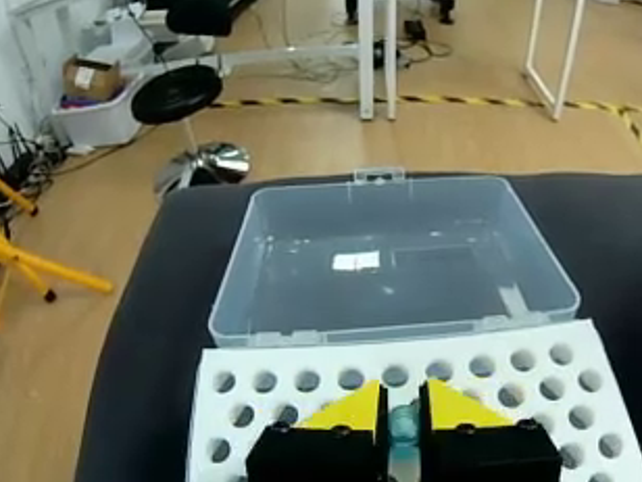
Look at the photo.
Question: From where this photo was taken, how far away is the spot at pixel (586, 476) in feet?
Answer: 0.3 feet.

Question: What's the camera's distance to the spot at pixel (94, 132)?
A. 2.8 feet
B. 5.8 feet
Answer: B. 5.8 feet

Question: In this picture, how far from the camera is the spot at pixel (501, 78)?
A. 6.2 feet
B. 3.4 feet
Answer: A. 6.2 feet

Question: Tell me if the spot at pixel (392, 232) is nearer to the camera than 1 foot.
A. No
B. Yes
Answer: B. Yes

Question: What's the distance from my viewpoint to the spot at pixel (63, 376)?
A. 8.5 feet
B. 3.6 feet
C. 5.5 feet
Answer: B. 3.6 feet

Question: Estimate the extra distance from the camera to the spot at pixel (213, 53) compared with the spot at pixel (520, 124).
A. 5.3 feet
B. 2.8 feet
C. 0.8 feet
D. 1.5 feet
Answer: B. 2.8 feet

